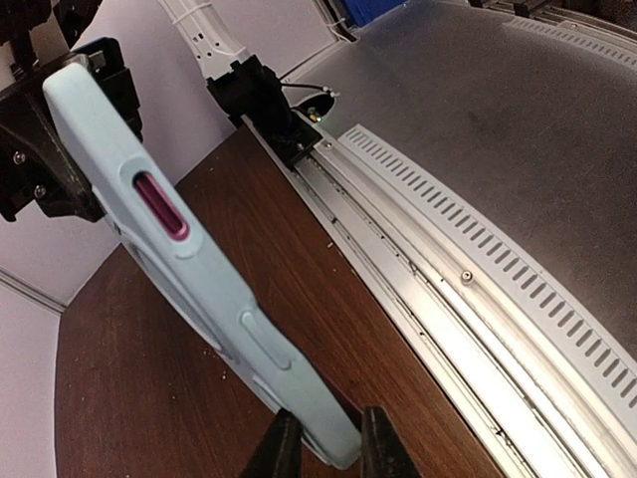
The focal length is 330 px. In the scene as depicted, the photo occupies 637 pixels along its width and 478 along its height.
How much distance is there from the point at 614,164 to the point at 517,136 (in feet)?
0.371

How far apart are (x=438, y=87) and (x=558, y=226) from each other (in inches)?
10.64

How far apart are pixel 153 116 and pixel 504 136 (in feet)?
2.066

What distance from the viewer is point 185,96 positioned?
23.44 inches

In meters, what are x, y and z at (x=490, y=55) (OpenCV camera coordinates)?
(0.243, -0.290, 0.403)

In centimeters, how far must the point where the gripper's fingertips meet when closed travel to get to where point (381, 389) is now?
18.4

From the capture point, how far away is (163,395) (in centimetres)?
37.2

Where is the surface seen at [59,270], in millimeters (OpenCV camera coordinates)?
(-707, 54, 690)

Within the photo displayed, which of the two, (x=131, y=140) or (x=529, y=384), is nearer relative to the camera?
(x=131, y=140)

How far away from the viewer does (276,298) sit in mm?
365

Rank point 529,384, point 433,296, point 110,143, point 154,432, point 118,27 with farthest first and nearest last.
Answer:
point 118,27 → point 154,432 → point 433,296 → point 529,384 → point 110,143

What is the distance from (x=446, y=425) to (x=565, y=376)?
98 mm

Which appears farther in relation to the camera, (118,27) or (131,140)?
(118,27)

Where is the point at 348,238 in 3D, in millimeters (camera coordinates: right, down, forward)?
(23, -12, 358)

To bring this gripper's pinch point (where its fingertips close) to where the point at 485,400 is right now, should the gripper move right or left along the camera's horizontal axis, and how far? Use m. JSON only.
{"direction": "right", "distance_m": 0.118}

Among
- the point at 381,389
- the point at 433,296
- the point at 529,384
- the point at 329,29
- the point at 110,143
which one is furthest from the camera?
the point at 329,29

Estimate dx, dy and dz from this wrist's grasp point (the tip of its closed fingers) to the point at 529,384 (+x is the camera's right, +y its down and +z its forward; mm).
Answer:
(148, 47, 111)

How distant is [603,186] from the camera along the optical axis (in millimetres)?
238

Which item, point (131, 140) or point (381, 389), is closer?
point (131, 140)

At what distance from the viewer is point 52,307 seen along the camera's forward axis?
0.703 metres

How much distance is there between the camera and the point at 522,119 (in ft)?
1.053

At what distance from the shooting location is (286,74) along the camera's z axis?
0.668 m

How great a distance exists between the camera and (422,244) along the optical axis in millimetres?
310

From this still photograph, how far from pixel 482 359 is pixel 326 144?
0.345 meters

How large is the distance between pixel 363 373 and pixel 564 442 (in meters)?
0.175

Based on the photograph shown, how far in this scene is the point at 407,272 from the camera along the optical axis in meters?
0.304

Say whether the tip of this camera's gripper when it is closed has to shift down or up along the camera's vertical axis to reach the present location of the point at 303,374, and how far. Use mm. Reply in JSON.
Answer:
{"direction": "up", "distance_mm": 22}
